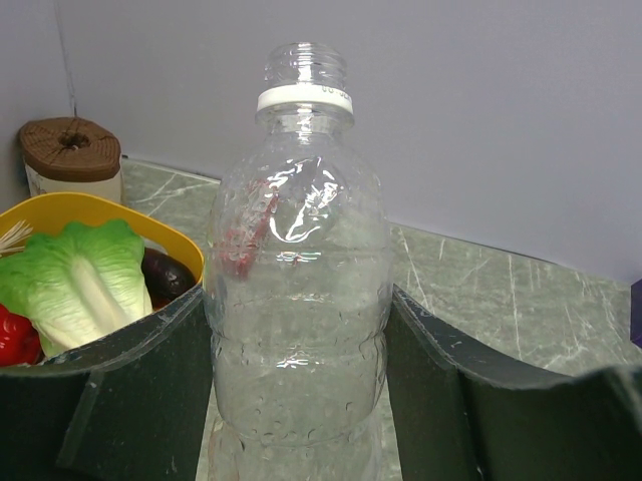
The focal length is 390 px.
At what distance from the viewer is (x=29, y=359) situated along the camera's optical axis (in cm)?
33.5

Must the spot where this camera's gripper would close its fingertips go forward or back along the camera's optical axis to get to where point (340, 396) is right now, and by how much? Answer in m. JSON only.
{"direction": "back", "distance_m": 0.041}

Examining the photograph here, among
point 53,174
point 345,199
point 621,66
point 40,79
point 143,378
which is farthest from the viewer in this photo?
point 621,66

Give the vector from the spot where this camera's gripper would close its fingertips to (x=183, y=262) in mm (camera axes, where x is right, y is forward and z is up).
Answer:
(-149, 296, -4)

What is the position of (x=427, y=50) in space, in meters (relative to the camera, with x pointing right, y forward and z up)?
(0.149, 0.538, 0.266)

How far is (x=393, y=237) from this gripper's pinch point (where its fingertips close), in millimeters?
593

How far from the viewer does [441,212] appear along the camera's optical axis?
29.21 inches

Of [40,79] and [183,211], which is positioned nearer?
[40,79]

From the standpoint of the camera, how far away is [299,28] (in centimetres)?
52.4

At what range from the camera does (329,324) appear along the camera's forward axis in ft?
0.344

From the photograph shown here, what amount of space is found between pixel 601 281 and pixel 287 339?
0.942m

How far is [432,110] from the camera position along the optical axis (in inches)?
23.59

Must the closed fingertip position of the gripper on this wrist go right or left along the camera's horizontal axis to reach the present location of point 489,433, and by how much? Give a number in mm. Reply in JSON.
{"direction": "right", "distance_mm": 31}

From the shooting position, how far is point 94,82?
23.09 inches

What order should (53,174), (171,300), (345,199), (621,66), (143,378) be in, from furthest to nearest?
(621,66), (53,174), (171,300), (345,199), (143,378)

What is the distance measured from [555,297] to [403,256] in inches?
12.42

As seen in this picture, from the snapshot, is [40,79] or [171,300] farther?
[40,79]

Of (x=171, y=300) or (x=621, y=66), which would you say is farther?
(x=621, y=66)

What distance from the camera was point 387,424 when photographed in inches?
18.90

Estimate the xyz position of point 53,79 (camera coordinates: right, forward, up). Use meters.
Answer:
(-0.364, 0.531, 0.224)

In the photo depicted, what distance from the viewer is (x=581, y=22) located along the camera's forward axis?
505 millimetres

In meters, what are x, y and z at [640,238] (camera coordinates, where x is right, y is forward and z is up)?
(0.629, 0.761, 0.008)

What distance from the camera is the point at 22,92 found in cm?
47.3

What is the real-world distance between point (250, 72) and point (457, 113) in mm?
319

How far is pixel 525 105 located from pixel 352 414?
617 millimetres

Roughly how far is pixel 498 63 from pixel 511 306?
402mm

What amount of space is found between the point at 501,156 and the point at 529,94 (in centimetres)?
10.7
